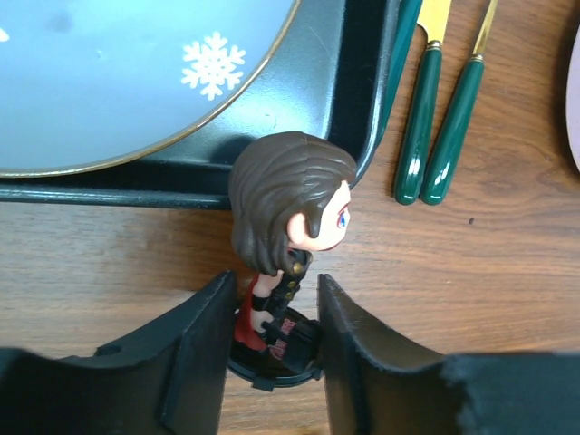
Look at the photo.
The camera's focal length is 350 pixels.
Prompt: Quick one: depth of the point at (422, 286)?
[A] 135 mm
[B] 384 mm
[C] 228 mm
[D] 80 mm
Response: C

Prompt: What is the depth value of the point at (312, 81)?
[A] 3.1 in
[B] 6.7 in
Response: B

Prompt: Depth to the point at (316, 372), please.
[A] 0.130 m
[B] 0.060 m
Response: A

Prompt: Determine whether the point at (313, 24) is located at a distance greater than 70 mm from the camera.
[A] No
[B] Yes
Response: B

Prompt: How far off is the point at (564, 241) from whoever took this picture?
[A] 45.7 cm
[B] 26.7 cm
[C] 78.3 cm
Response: B

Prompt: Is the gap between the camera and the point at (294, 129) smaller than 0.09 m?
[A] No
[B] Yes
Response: A

